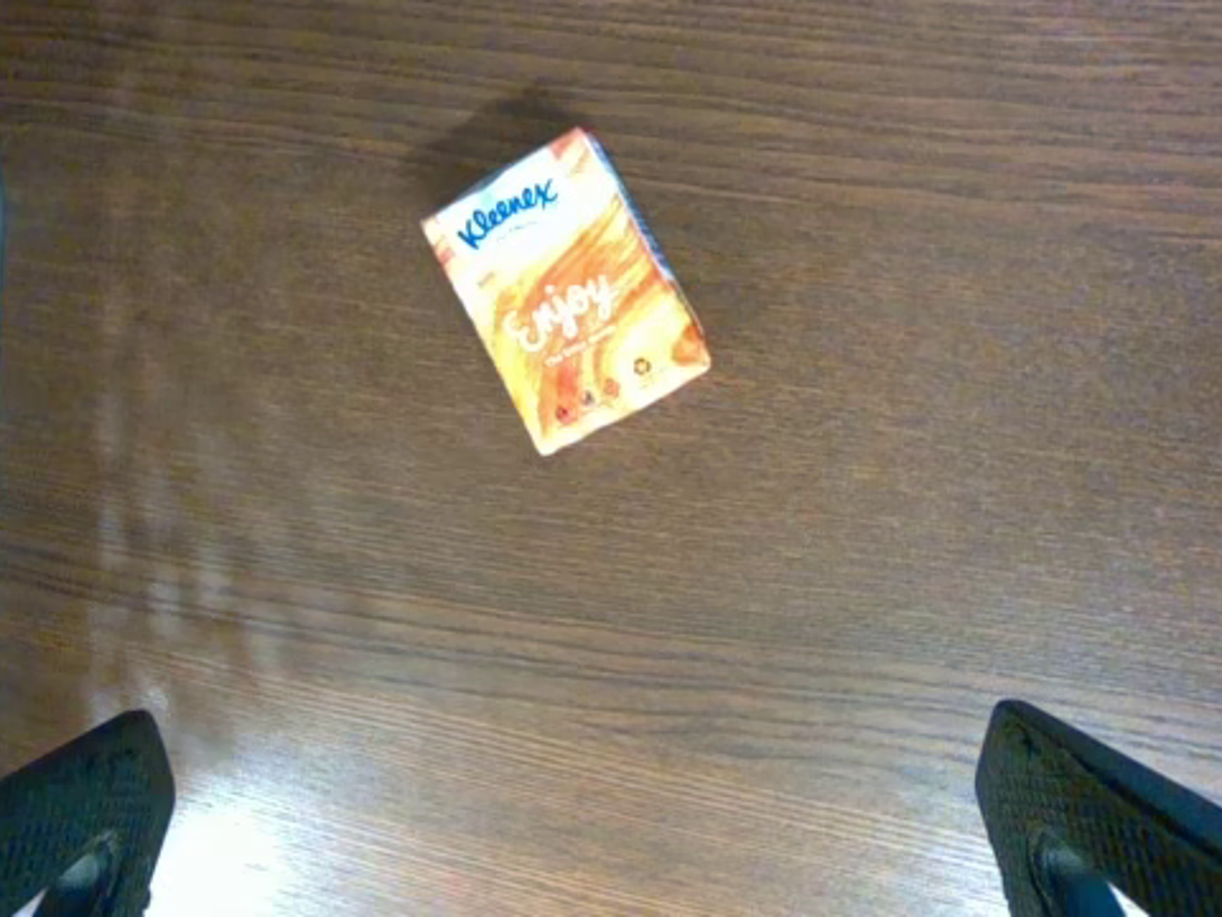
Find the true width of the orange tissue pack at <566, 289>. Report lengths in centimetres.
5.4cm
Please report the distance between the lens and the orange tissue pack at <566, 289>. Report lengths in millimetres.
223mm
